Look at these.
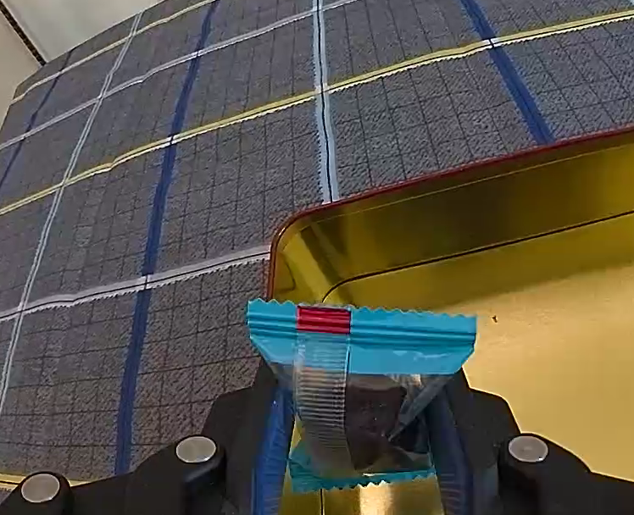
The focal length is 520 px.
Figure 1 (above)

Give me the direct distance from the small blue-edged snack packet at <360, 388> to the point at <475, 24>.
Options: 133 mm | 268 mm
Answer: 268 mm
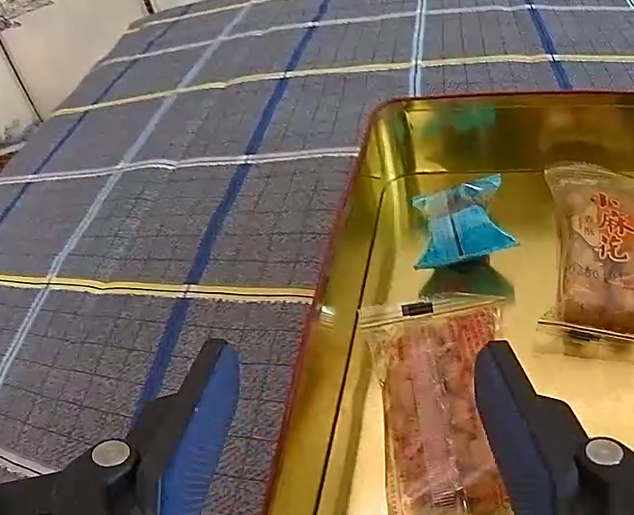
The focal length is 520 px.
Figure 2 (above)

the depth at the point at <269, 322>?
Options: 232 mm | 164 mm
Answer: 232 mm
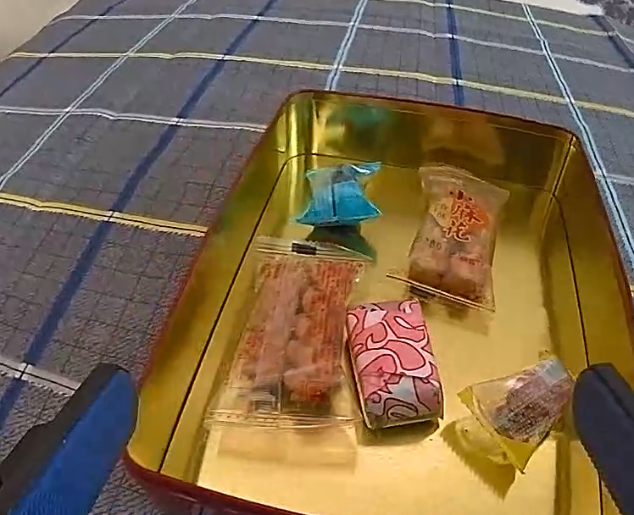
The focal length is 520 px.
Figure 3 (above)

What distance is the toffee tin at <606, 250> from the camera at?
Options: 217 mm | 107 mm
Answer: 217 mm
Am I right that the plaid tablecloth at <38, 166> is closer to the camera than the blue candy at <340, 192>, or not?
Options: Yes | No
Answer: No
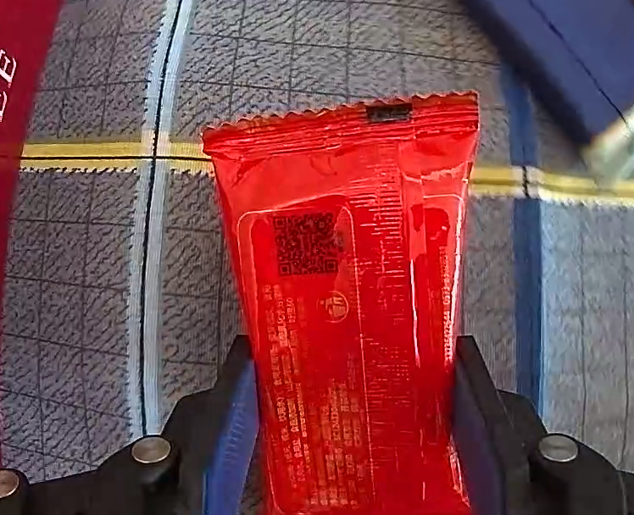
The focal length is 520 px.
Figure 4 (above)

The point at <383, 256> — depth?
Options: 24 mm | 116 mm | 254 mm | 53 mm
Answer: 116 mm
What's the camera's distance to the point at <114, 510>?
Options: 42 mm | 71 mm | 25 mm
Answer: 71 mm
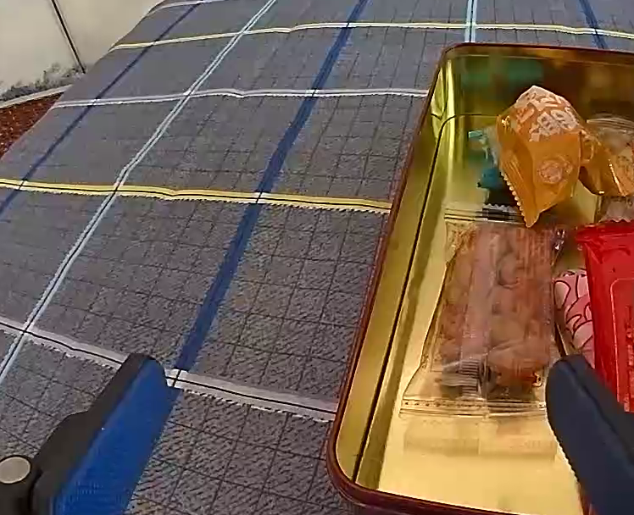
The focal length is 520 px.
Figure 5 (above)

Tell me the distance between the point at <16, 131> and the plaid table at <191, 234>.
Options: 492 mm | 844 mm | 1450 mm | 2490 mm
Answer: 1450 mm
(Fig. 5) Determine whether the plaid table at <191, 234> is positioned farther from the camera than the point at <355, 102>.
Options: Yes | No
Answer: No
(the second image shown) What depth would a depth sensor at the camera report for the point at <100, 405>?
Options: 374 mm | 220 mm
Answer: 220 mm
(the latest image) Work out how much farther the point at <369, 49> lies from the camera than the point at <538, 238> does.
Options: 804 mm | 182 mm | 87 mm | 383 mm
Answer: 182 mm
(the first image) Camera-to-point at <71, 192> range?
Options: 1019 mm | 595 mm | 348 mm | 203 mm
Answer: 348 mm
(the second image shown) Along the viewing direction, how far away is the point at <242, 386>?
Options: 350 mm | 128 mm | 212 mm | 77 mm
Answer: 212 mm
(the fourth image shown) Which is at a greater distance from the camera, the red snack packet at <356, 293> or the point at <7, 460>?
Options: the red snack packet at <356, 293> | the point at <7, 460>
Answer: the point at <7, 460>
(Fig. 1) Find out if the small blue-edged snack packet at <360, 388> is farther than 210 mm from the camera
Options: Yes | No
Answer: No
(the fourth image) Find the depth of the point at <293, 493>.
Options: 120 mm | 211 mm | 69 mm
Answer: 120 mm
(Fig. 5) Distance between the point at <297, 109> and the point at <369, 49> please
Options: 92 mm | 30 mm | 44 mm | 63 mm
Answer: 92 mm
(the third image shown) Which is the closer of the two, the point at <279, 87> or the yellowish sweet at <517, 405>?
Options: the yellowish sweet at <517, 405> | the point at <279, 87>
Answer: the yellowish sweet at <517, 405>
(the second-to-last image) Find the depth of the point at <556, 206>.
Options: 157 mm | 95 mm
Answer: 157 mm
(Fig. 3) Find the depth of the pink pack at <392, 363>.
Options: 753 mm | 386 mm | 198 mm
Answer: 198 mm
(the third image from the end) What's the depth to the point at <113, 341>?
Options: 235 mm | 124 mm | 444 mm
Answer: 235 mm
